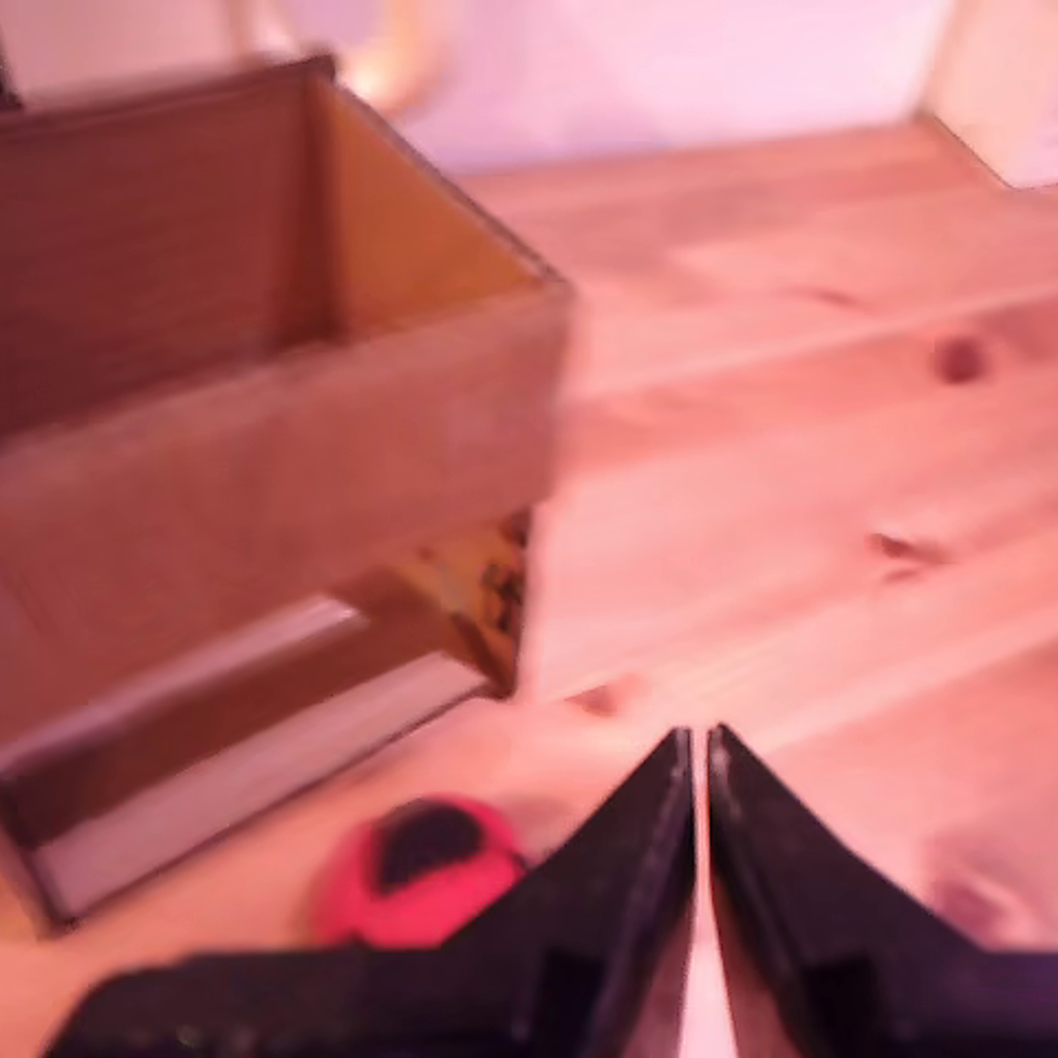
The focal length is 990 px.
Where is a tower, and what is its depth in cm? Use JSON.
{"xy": [236, 419], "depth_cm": 17.8}
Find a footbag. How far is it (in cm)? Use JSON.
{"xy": [419, 871], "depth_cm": 26.9}
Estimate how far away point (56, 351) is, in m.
0.265
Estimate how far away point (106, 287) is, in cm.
26.1
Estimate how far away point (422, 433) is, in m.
0.210
